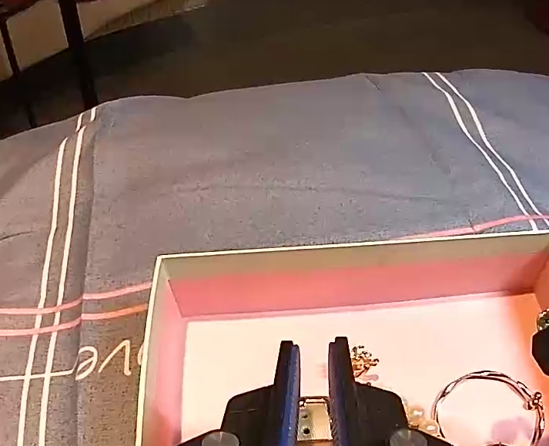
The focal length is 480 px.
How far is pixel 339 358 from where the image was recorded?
0.111 meters

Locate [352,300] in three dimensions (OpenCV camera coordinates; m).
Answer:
(0.039, 0.039, 0.235)

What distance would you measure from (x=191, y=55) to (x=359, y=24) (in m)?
0.677

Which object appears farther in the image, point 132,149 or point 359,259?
point 132,149

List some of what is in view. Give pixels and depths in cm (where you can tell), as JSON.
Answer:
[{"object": "grey striped bedspread", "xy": [239, 152], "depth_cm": 33.7}, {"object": "thin bangle", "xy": [486, 407]}, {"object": "pale green box", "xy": [355, 249], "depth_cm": 20.8}]

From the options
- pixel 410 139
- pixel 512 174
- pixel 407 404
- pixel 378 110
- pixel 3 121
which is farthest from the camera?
pixel 3 121

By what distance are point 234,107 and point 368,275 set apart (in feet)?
0.720

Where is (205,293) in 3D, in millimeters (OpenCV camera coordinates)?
(-34, 34, 226)

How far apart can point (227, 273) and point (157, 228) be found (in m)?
0.094

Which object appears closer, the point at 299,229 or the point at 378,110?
the point at 299,229

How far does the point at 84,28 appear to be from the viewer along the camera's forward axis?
1.134m

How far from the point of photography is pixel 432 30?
1725 mm

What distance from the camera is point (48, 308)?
0.854 ft

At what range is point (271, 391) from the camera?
3.87 inches

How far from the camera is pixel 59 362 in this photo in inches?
9.23

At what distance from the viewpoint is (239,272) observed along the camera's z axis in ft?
0.709

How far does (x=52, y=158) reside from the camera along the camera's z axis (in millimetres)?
333

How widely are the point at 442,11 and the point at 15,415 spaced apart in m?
2.171
